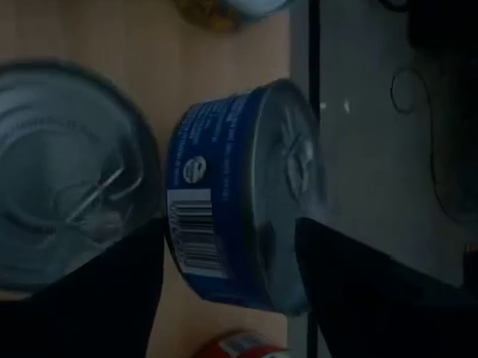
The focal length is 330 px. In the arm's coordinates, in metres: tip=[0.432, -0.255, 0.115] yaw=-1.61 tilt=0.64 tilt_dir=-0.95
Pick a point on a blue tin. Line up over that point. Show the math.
Blue tin: at (242, 194)
Spot straight below the gripper: (228, 231)
Offset right in the picture ≈ -0.007 m, after correcting for the viewing angle (in raw pixels, the point is right of the landing spot)
Offset up in the picture ≈ 0.013 m
Picture right, in the arm's axes = (cos(yaw), sin(yaw)) = (cos(-1.61), sin(-1.61)) = (-0.039, -0.999)
Picture up, in the arm's axes = (-sin(yaw), cos(yaw)) = (0.999, -0.039)
Move = offset right × picture right + offset up × picture up = -0.007 × (-0.039, -0.999) + 0.013 × (0.999, -0.039) = (0.013, 0.006) m
Goal = tip + move = (0.432, -0.255) + (0.013, 0.006) = (0.445, -0.249) m
Length of the move = √(0.013² + 0.006²) = 0.014 m
Lined up already (within 0.02 m)? 0.014 < 0.02, so yes
